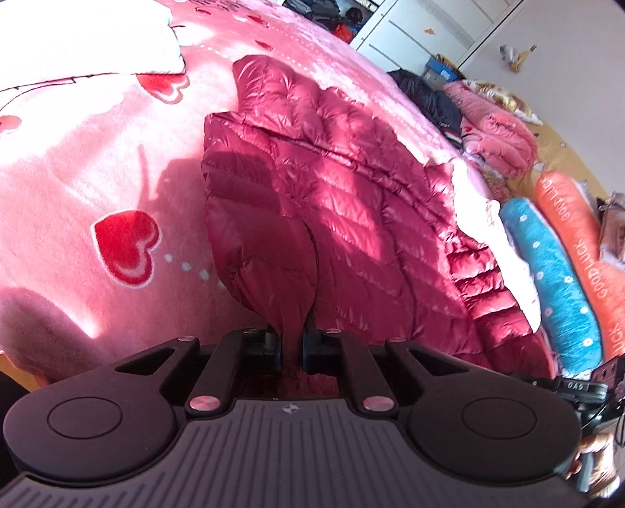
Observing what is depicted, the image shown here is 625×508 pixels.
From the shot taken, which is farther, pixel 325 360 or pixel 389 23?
pixel 389 23

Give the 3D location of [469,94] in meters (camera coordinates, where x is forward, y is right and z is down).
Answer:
(1.244, 0.847, -0.829)

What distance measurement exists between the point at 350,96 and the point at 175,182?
1.816ft

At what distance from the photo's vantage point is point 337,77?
67.7 cm

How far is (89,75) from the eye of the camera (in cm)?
22.5

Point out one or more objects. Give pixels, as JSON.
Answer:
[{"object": "white pillow", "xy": [83, 45]}]

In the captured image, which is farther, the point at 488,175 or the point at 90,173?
the point at 488,175

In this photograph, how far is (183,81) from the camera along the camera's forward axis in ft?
1.03

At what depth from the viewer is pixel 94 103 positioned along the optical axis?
215mm

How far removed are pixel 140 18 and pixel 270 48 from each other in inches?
13.97

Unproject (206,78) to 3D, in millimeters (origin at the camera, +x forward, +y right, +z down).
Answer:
(345, -145, -245)

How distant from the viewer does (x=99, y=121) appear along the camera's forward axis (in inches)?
8.28

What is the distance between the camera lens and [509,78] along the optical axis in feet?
4.99

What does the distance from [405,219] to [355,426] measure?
37.6 cm

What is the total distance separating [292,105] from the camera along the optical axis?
34.3 centimetres

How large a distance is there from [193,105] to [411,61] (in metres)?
2.47

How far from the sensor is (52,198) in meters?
0.15

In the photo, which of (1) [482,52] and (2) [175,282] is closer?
(2) [175,282]
